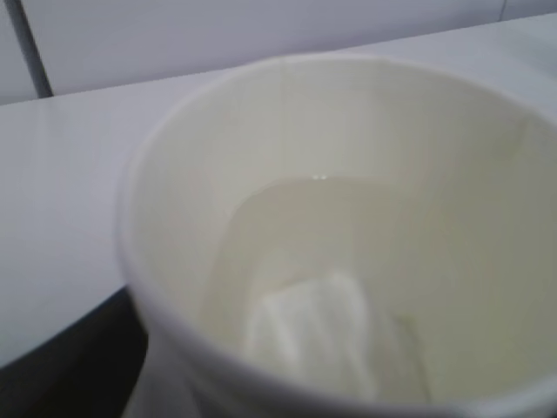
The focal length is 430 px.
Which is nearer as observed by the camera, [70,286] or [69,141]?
[70,286]

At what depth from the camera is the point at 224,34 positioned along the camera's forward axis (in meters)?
0.29

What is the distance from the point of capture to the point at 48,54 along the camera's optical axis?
0.25m

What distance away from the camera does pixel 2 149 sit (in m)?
0.21

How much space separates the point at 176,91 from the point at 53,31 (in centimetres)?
7.3

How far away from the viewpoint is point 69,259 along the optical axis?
0.15 meters

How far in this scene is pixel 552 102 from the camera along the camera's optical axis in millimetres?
261

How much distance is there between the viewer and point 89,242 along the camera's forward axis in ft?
0.53

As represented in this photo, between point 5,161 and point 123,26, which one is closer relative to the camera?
point 5,161

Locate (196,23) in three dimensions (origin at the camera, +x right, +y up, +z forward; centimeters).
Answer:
(-5.3, 11.1, 27.9)

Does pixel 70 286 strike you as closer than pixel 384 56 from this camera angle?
Yes

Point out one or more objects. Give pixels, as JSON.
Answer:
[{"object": "cup", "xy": [365, 174]}]

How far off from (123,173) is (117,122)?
0.169 feet

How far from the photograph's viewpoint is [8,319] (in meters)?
0.13

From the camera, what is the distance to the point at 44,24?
0.792ft

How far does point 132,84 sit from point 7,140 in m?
0.08

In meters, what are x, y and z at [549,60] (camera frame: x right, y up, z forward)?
(0.198, 0.098, 0.316)
